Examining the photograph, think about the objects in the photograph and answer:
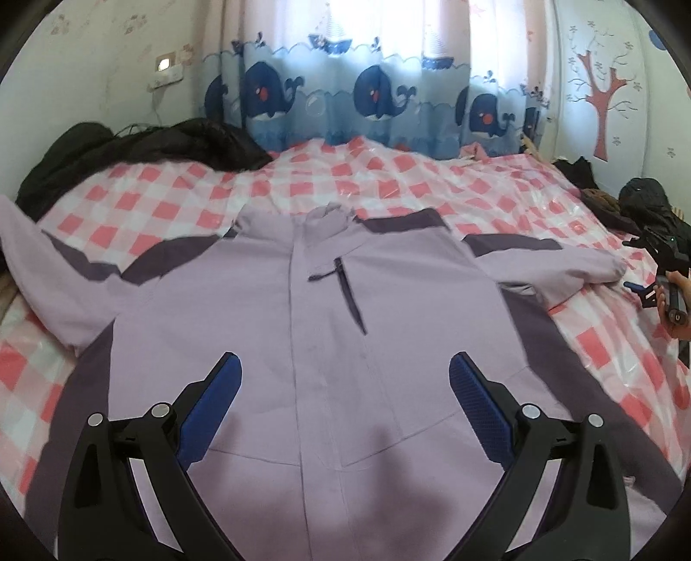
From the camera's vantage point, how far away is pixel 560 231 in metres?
0.562

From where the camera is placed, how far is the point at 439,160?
105.6 cm

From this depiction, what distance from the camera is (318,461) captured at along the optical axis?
140 mm

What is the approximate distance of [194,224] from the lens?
48.5cm

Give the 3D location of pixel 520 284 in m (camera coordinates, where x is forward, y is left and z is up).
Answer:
(0.286, -0.226, -0.002)

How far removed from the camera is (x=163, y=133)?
0.572 meters

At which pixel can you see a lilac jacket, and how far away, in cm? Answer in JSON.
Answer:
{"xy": [328, 311], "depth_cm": 26.9}

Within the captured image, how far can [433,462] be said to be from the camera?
137 mm

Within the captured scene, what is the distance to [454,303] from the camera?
0.855 feet

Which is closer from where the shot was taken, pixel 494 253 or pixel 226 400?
pixel 226 400

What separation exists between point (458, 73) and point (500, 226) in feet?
2.644

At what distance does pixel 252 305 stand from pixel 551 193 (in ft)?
3.282

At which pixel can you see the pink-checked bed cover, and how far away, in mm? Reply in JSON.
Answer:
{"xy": [389, 173], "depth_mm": 679}

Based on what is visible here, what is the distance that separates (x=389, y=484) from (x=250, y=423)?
0.101m

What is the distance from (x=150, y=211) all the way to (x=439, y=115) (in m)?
1.096

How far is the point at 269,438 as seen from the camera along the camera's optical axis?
15.2cm

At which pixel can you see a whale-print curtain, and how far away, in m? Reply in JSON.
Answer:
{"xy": [380, 95], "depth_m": 0.838}

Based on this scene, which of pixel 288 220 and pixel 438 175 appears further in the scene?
pixel 438 175

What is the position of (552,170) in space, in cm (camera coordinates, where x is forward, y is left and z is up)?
(79.7, -88.7, 47.5)

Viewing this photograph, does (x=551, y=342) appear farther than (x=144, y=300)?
No
